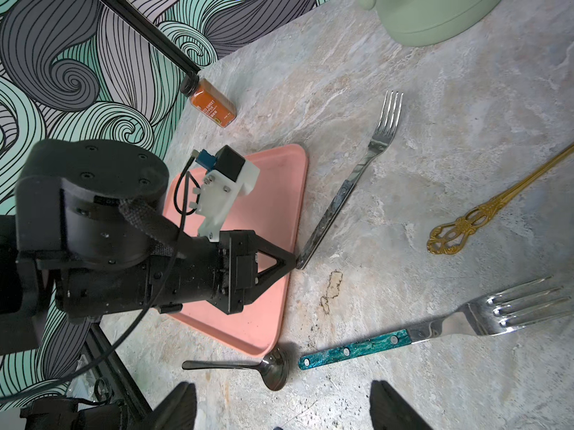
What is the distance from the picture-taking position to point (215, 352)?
13.47 inches

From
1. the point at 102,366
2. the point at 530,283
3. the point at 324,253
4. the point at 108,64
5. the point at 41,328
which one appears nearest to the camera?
the point at 41,328

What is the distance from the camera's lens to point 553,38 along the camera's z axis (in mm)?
199

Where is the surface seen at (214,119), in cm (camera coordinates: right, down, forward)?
(-14.5, -18.0, 47.5)

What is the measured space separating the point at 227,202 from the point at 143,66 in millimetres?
621

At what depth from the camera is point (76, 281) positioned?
0.15 metres

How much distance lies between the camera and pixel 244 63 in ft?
1.57

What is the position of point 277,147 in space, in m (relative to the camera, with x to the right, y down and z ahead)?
(-0.014, -0.095, 0.364)

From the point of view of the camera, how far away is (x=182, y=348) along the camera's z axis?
38.2cm

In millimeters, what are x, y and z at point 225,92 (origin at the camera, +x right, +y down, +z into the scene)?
(-133, -248, 513)

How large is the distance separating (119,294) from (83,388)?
1.540 ft

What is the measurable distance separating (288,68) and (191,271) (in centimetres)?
34.2

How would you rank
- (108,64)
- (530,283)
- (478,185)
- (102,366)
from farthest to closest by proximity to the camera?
(108,64)
(102,366)
(478,185)
(530,283)

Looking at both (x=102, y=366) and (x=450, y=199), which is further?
(x=102, y=366)

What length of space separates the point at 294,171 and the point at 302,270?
125mm

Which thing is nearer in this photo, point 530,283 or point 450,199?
point 530,283

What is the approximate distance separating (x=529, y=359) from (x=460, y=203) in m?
0.11

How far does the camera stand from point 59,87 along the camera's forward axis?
1.644 feet

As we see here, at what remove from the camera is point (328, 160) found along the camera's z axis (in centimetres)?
29.8

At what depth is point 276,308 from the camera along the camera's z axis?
29.1cm

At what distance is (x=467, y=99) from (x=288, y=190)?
204mm

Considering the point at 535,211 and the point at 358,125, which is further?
the point at 358,125

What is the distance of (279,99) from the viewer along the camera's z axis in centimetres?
39.3
